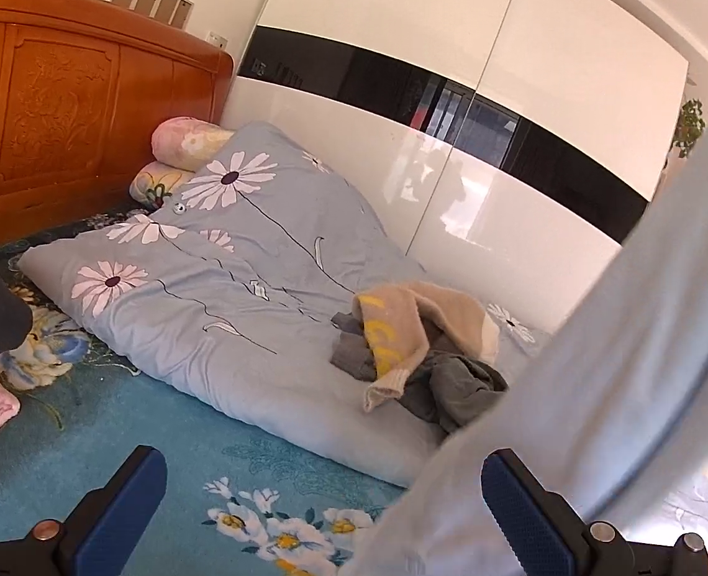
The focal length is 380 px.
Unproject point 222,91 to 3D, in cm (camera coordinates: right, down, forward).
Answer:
(-51.4, -82.5, 135.4)

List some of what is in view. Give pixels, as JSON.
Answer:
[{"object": "black band", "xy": [438, 84]}]

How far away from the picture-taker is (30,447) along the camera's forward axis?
28.7 centimetres

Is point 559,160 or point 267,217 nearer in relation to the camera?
point 267,217

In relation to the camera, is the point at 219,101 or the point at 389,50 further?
the point at 389,50

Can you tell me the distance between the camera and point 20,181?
1.929ft

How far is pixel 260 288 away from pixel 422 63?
1.364 metres

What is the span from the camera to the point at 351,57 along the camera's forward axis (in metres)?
1.538

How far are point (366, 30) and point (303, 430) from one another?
5.659 feet

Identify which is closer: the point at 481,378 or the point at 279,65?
the point at 481,378

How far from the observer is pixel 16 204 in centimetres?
59.7

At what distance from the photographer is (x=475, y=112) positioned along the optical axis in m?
1.551

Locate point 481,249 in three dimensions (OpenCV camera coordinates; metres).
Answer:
(0.595, -0.189, 1.715)

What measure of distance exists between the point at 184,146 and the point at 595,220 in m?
1.790

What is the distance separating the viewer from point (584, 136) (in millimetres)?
1488

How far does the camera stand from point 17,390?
1.118ft

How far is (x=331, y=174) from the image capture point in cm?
117.7

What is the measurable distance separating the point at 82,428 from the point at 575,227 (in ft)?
6.406
